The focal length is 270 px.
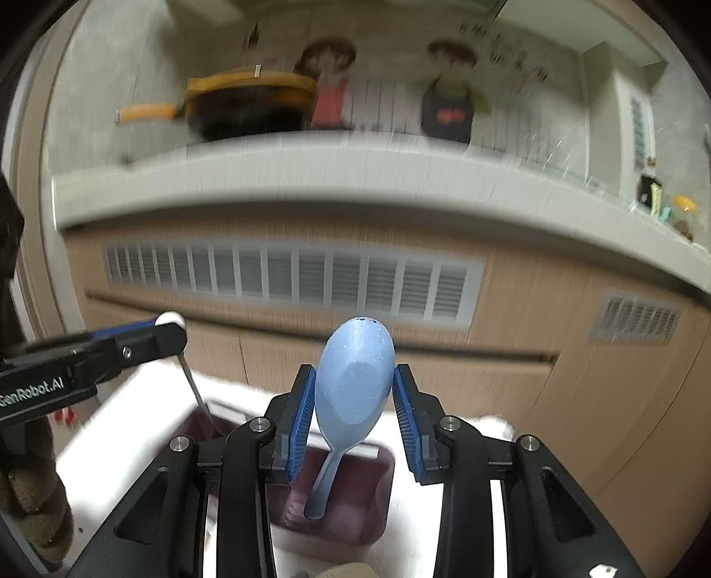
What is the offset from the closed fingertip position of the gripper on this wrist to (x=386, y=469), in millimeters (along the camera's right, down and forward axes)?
(24, 91, 50)

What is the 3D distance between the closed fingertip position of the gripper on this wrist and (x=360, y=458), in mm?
107

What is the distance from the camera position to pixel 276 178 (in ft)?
0.774

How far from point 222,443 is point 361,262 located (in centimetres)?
23.4

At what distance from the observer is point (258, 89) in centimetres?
35.6

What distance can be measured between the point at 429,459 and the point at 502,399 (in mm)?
339

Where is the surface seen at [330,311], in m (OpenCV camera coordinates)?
(-0.026, 0.012, 0.312)

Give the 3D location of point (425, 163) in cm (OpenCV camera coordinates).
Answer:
(6.3, -12.2, 21.4)

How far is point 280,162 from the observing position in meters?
0.229

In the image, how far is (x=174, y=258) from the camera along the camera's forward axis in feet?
1.028

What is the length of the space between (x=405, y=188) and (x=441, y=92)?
698 mm

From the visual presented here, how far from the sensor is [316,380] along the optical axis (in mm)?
114

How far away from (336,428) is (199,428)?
0.606 ft

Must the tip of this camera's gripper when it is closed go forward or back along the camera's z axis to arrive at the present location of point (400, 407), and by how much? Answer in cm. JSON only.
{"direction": "back", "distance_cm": 2.9}

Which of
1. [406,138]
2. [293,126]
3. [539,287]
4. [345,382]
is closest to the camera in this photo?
[345,382]

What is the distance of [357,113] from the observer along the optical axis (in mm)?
686

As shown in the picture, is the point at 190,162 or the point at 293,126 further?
the point at 293,126

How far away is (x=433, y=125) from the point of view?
26.36 inches

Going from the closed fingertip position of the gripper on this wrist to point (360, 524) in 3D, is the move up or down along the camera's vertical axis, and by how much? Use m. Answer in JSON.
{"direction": "down", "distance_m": 0.188}

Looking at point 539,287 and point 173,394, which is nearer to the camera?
point 539,287

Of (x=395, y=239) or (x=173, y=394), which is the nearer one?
(x=395, y=239)

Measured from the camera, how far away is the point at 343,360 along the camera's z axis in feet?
0.362

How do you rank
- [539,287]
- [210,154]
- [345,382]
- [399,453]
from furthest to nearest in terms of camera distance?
[399,453], [539,287], [210,154], [345,382]

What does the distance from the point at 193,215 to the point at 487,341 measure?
393mm

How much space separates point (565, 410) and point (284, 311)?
1.536ft

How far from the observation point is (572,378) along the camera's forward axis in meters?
0.304

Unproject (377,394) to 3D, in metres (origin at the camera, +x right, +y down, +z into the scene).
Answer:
(0.010, 0.038, 0.109)
